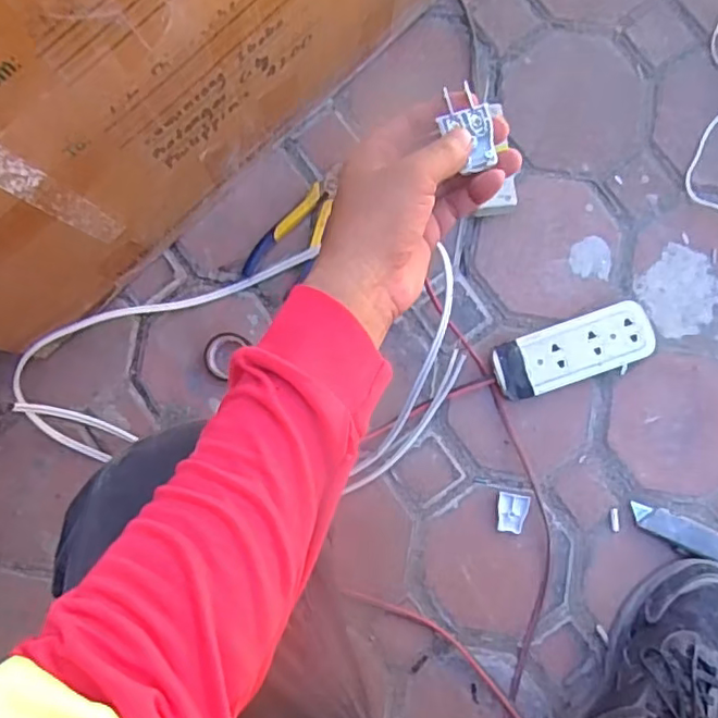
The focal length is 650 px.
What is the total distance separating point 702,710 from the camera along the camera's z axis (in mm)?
560

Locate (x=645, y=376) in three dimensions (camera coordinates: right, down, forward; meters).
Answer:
(0.292, 0.018, 0.662)

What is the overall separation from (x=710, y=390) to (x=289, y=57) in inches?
20.36

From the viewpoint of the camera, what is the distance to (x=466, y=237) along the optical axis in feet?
2.206

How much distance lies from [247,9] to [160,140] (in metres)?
0.120

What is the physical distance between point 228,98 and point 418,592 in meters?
0.495

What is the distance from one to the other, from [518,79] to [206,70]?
1.151ft

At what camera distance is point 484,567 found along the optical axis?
660mm

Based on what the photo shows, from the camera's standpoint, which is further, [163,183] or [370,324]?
[163,183]

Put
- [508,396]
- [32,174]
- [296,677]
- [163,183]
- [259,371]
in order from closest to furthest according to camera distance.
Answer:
[259,371] → [296,677] → [32,174] → [163,183] → [508,396]

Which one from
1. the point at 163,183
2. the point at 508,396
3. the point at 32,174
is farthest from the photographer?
the point at 508,396

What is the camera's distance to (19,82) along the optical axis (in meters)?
0.378

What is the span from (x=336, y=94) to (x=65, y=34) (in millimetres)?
365

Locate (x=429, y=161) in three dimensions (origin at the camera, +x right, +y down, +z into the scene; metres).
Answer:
(0.037, -0.103, 0.340)

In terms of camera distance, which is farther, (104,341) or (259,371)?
(104,341)

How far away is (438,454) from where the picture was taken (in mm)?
657

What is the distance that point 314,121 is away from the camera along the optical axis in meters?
0.701

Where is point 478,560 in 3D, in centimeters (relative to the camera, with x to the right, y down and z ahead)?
(12.1, 20.5, 66.1)

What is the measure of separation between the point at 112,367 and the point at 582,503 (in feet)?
1.678

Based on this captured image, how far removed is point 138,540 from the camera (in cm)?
29.1

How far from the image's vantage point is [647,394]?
2.172 ft

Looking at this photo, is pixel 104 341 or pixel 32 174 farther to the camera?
pixel 104 341

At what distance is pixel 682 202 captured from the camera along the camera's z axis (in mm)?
668
